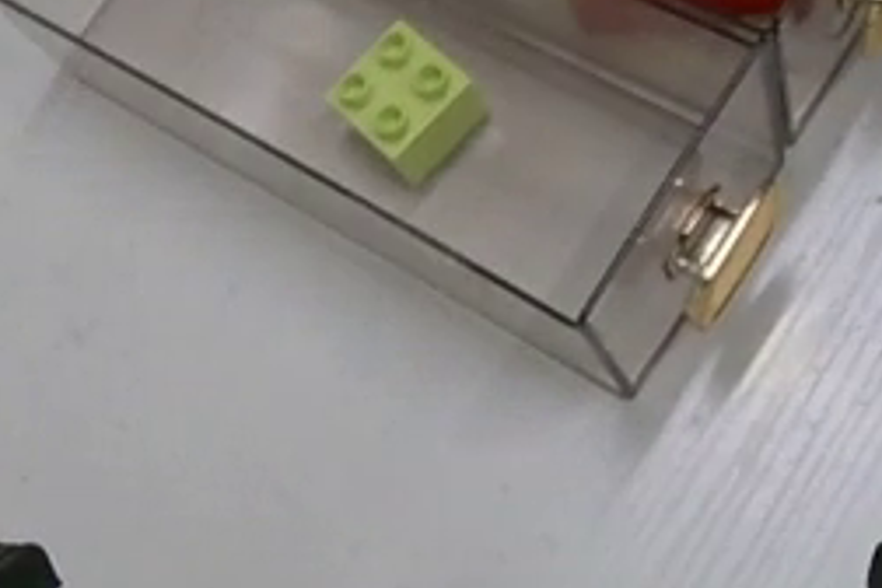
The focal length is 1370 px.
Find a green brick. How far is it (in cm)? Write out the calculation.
Pixel: (411, 106)
Edge pixels: (364, 56), (458, 150)
Span in the image = √((458 − 364)² + (150 − 56)²) = 133 px
Actual span ≈ 3.7 cm
Depth = focal length × actual span ÷ span in the image = 1370 × 3.7 ÷ 133 = 38.1 cm
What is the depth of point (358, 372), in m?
0.387
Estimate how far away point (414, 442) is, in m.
0.377
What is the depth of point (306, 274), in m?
0.399
